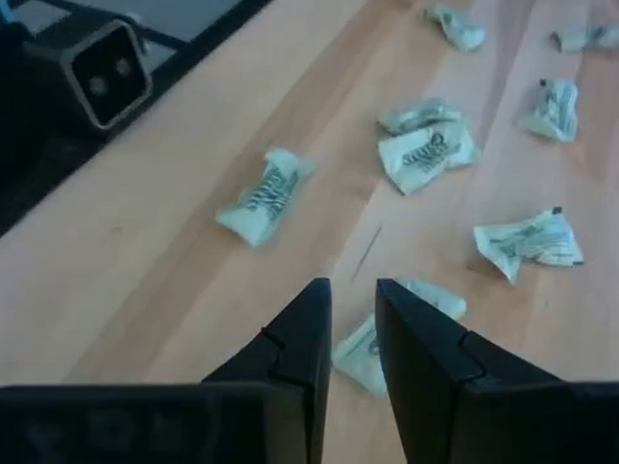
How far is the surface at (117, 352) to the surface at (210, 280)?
0.045 metres.
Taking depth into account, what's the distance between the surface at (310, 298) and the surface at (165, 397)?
0.058 metres.
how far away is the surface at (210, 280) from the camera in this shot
0.185 metres.
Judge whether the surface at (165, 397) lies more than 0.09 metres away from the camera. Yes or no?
No.
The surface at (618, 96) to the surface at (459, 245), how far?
0.188 metres.
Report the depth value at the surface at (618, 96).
0.279 metres.
